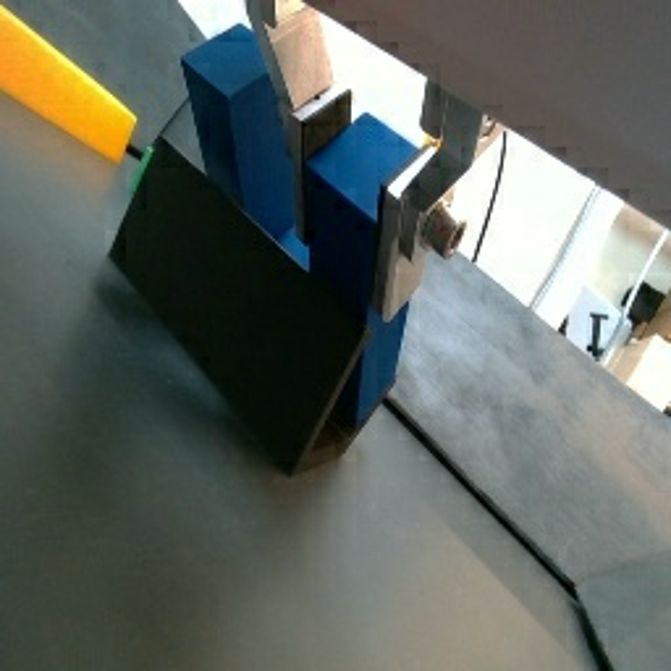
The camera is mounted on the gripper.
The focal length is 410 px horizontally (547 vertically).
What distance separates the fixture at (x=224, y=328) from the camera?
163 mm
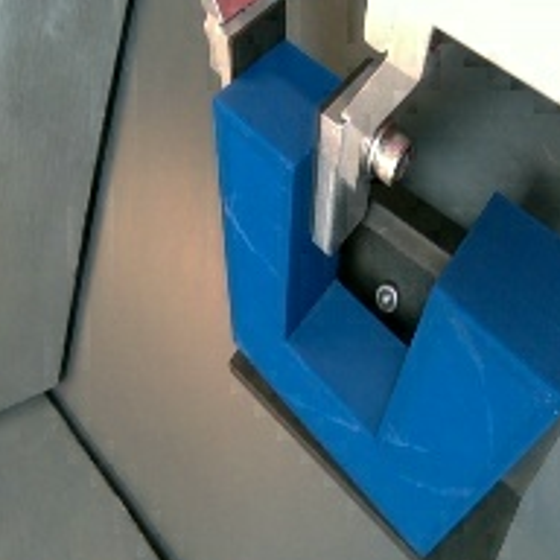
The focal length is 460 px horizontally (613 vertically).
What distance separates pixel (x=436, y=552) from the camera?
170 mm
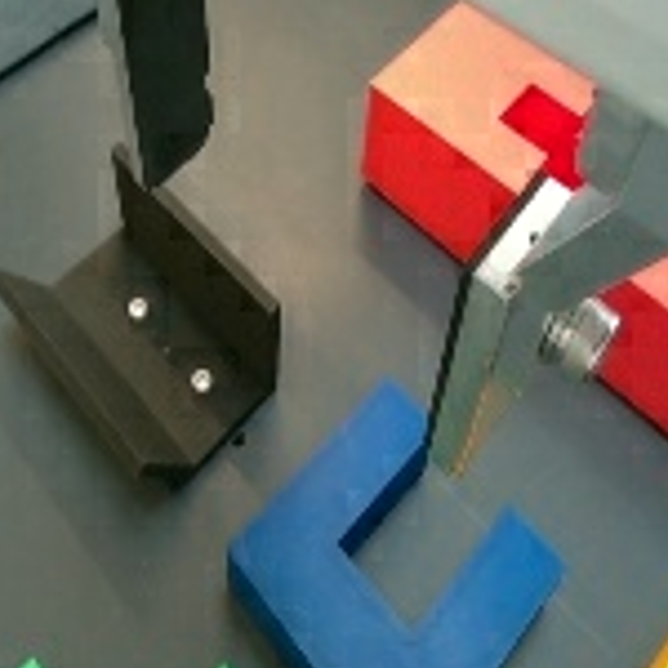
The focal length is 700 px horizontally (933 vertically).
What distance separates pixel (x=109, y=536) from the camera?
308 mm
